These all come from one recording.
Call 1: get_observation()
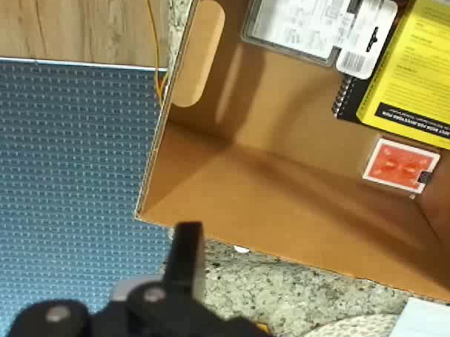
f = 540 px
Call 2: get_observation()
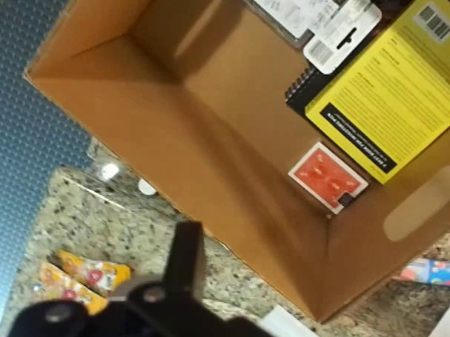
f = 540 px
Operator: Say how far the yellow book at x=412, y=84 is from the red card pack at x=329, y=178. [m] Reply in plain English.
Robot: My estimate is 0.169 meters.
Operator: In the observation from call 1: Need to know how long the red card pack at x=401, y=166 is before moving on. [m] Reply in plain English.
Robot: About 0.093 meters.
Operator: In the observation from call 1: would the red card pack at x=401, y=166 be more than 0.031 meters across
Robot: Yep.
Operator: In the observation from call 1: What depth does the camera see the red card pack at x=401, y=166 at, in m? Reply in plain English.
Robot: It's 0.770 meters away.
